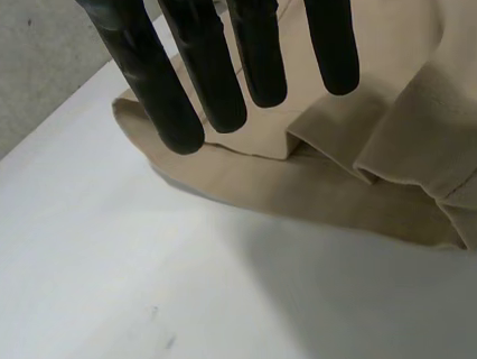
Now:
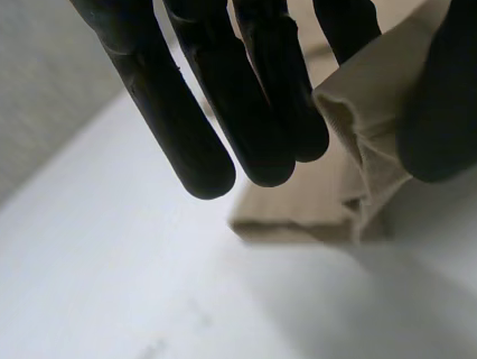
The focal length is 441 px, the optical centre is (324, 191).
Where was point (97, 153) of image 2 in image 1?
[74, 116]
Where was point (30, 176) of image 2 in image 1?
[3, 146]
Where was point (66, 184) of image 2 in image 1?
[36, 152]
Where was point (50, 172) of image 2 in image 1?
[25, 140]
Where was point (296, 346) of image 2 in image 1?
out of view
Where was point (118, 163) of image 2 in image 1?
[92, 125]
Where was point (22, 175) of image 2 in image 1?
out of view
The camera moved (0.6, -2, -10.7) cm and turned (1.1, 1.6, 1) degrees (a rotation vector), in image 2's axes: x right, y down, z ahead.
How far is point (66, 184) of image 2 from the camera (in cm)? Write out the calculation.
Match in image 1: (36, 152)
Lens distortion: small
With the camera's turn undone = (36, 152) rotated by (-1.1, -1.6, -1) degrees = (18, 165)
Disparity in x = 18 - 66 = -48 px
Pixels from centre = 18 - 324 = -306 px
Depth = (focal length × move right - pixels from centre × move ahead) / disparity = (441 × 0.6 - (-306) × (-10.7)) / (-48) = (264.6 - 3274.2) / (-48) = -3009.6 / (-48) = 62.7 cm
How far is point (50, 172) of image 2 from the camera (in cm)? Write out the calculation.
Match in image 1: (25, 140)
Lens distortion: small
With the camera's turn undone = (25, 140) rotated by (-1.1, -1.6, -1) degrees = (6, 153)
Disparity in x = 6 - 50 = -44 px
Pixels from centre = 6 - 324 = -318 px
Depth = (focal length × move right - pixels from centre × move ahead) / disparity = (441 × 0.6 - (-318) × (-10.7)) / (-44) = (264.6 - 3402.6) / (-44) = -3138 / (-44) = 71.3 cm
